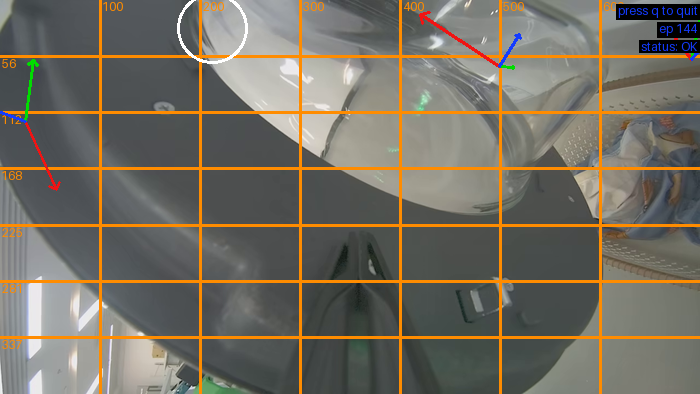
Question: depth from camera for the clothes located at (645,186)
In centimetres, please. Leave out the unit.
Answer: 30.6

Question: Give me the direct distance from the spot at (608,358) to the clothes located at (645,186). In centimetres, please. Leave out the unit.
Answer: 26.0

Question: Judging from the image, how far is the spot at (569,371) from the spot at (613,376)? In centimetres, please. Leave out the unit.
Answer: 6.4

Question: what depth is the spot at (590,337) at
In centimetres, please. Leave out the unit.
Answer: 40.0

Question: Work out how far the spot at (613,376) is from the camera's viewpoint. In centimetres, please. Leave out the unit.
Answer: 36.1

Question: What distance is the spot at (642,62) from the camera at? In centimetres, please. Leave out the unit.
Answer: 30.7

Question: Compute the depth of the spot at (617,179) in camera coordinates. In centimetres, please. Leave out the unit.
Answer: 33.3

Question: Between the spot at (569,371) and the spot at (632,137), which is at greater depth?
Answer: spot at (569,371)

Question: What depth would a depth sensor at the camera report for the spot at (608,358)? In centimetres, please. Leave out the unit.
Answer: 37.1

